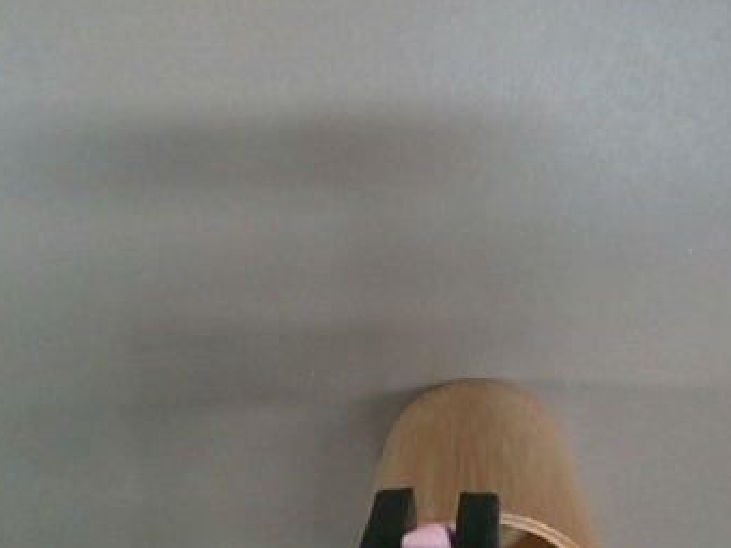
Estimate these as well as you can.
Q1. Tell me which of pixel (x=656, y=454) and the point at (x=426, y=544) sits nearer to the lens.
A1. The point at (x=426, y=544), by the look of it.

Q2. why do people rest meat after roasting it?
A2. Resting lets the juices settle and thicken so less runs out when you cut it.

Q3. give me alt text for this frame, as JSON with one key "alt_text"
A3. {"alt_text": "Wrist camera view of two black gripper fingertips with something pink between them, in front of a rounded brown object with a pale rim on a plain grey surface."}

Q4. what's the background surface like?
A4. plain, smooth grey surface

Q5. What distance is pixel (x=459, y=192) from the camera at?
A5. The depth is 0.338 m.

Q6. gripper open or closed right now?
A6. It's partly open, with a gap between the two fingertips.

